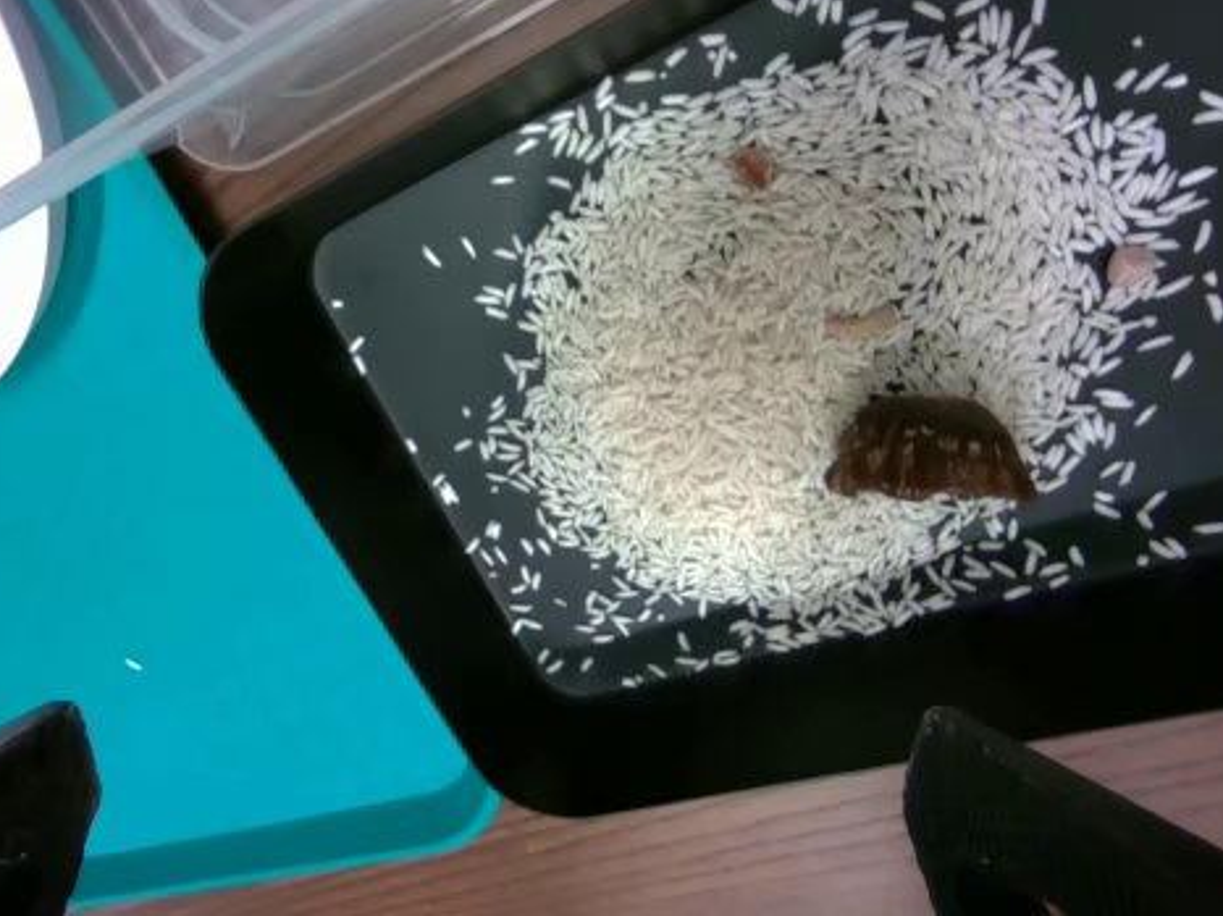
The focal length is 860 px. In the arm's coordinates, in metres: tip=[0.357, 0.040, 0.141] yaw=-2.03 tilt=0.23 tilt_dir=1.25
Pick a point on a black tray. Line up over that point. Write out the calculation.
Black tray: at (1137, 649)
Going straight down, the gripper lands at: (624, 340)
Error right in the image ≈ 0.133 m
Error up in the image ≈ -0.065 m
Image right, in the arm's axes = (cos(yaw), sin(yaw)) = (cos(-2.03), sin(-2.03)) = (-0.443, -0.896)
Image up, in the arm's axes = (-sin(yaw), cos(yaw)) = (0.896, -0.443)
Move = error right * image right + error up * image up = 0.133 * (-0.443, -0.896) + (-0.065) * (0.896, -0.443) = (-0.117, -0.090) m
Goal = tip + move = (0.357, 0.040) + (-0.117, -0.090) = (0.240, -0.050) m
Length of the move = sqrt((-0.117)^2 + (-0.090)^2) = 0.148 m
Already lined up (within 0.02 m)? 0.148 >= 0.02, so no
